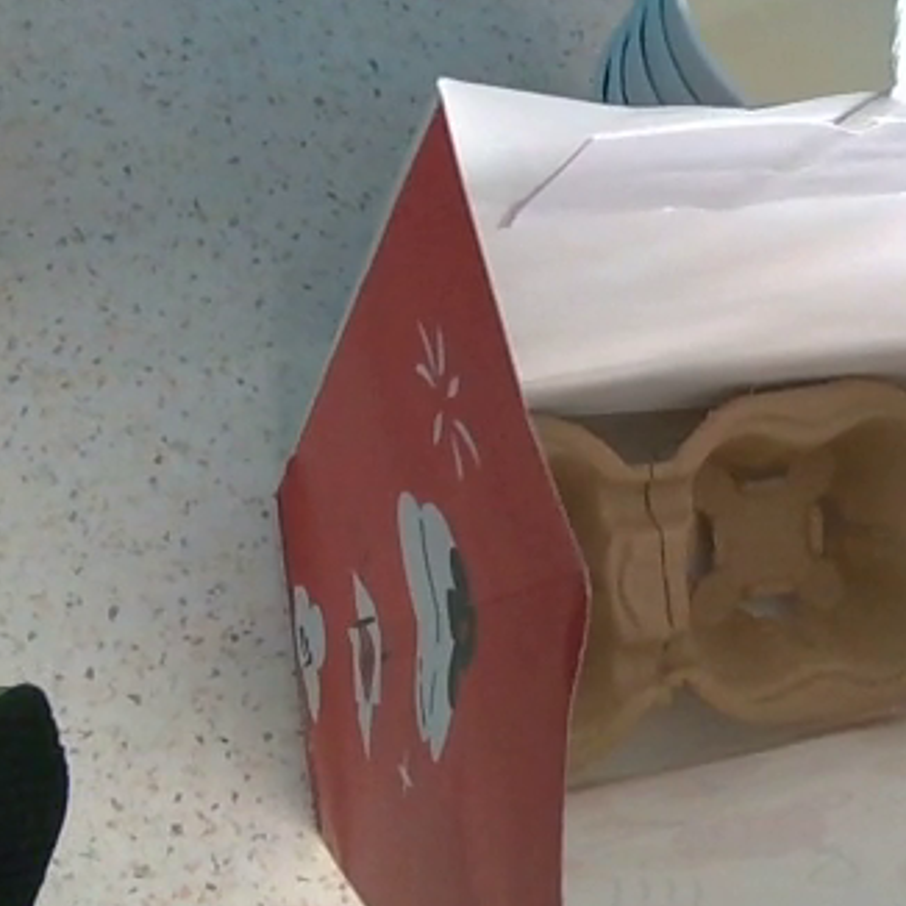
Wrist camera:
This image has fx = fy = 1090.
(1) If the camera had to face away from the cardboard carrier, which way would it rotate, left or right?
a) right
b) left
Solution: b)
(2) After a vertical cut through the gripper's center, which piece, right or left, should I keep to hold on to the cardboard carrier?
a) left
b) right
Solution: b)
